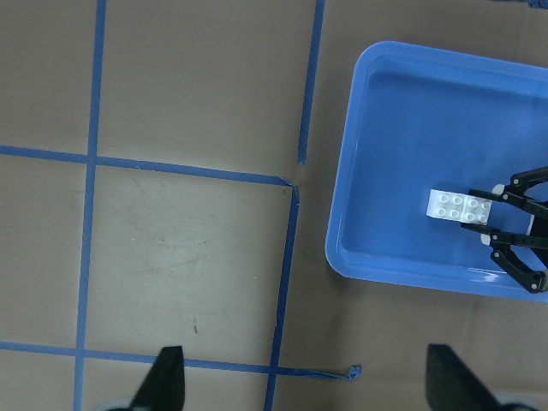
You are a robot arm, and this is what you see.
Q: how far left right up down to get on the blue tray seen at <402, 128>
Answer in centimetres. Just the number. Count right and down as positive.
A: (13.5, -11.4)
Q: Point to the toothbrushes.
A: can't see any toothbrushes
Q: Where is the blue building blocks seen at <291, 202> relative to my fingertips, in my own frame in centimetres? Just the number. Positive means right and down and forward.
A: blue building blocks not visible
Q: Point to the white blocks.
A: <461, 207>
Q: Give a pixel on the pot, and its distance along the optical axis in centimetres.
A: not in the image
